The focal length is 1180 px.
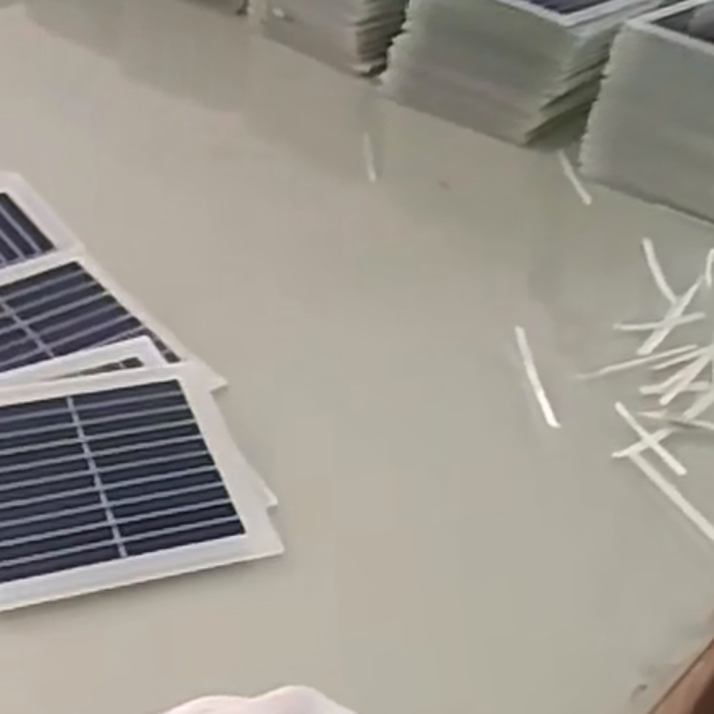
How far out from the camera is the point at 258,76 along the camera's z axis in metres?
0.765

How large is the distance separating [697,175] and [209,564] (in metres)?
0.343

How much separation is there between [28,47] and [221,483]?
615 mm

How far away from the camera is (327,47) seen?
0.713 meters

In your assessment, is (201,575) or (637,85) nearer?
(201,575)

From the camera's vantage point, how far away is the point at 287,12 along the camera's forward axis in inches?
28.51

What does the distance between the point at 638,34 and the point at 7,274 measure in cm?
32.3

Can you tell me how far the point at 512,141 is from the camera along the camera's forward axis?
0.640 metres

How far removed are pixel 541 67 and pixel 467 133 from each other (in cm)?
5.2

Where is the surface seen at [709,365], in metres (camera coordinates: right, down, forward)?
(0.139, 0.004, 0.471)

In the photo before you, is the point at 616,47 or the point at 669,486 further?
the point at 616,47

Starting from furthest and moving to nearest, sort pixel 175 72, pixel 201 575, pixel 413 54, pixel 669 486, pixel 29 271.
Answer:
pixel 175 72 > pixel 413 54 > pixel 29 271 > pixel 669 486 > pixel 201 575

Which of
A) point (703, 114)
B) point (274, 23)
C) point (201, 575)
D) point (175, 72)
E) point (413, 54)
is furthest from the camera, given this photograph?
point (175, 72)

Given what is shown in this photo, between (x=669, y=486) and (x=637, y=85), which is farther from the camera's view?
(x=637, y=85)

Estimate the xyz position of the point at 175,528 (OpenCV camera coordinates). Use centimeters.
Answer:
(-5.6, 5.3, 35.9)

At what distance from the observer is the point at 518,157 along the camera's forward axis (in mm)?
628

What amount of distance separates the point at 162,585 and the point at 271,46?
482 mm

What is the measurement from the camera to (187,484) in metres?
0.376

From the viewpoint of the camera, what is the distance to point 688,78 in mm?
581

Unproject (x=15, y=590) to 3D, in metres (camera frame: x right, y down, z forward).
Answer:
(-0.098, 0.067, 0.331)

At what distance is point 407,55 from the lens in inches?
26.14

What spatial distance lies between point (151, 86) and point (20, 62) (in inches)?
5.00

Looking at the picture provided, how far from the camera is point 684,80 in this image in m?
0.583
